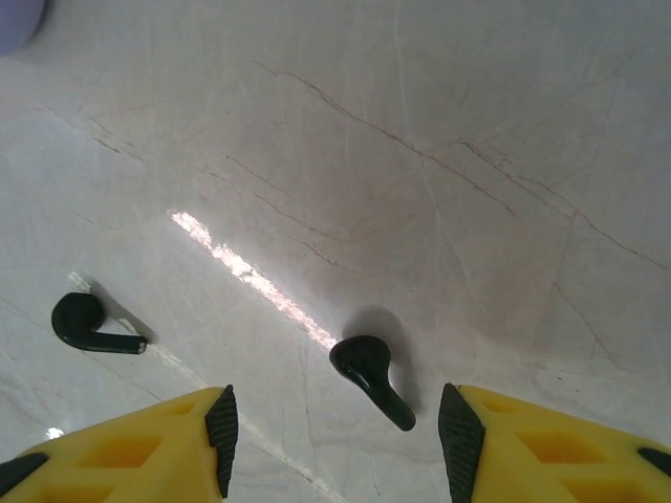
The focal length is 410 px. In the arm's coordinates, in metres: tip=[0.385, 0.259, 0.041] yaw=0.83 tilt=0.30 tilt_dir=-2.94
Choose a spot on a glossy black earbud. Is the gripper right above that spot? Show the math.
Glossy black earbud: at (372, 379)
Where the gripper would land: (352, 368)
Gap right in the picture: about 0.006 m
Gap up in the picture: about -0.002 m
Picture right, in the arm's axes = (cos(yaw), sin(yaw)) = (cos(0.83), sin(0.83)) = (0.675, 0.738)
Picture up, in the arm's axes = (-sin(yaw), cos(yaw)) = (-0.738, 0.675)
Move = gap right * picture right + gap up * picture up = 0.006 * (0.675, 0.738) + (-0.002) * (-0.738, 0.675) = (0.006, 0.003) m
Goal = tip + move = (0.385, 0.259) + (0.006, 0.003) = (0.391, 0.262) m
Length of the move = sqrt(0.006^2 + 0.003^2) = 0.007 m
Lined up (within 0.02 m)? 0.007 < 0.02, so yes
